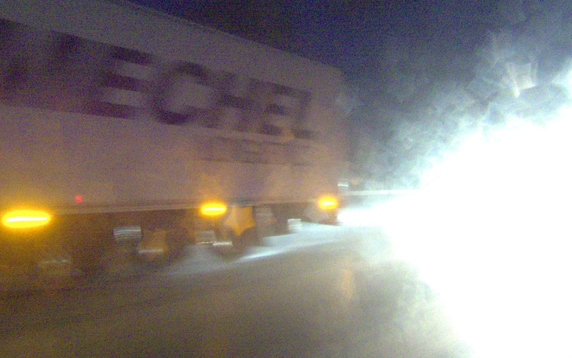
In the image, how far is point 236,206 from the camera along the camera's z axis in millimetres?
6595

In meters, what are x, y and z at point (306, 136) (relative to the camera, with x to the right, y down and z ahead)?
(0.44, -0.87, 7.78)

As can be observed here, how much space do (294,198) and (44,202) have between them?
174 inches

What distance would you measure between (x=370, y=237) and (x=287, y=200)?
316 cm

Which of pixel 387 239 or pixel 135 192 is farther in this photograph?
pixel 387 239

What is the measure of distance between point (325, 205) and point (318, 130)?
1.59 metres

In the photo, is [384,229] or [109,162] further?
[384,229]

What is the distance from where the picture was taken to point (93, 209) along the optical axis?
4968mm

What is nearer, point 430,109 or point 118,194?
point 118,194

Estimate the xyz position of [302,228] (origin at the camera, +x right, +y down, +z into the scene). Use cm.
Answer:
(35, 100, 770)

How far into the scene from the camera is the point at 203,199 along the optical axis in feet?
20.0

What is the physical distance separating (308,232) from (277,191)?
1190 millimetres

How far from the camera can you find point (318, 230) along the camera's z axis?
780cm

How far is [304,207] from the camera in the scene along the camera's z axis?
7.73 m

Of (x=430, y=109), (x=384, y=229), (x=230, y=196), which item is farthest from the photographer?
(x=430, y=109)

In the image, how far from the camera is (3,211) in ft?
14.0

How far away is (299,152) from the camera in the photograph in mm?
7678

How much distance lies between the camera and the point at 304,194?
779 centimetres

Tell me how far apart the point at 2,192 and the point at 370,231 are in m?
8.66

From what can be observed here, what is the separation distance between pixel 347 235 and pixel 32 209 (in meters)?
6.58

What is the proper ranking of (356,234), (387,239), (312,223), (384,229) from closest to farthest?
(312,223), (356,234), (387,239), (384,229)

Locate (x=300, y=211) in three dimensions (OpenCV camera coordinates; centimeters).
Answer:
(31, 67, 772)

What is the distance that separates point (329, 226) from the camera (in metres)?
7.93
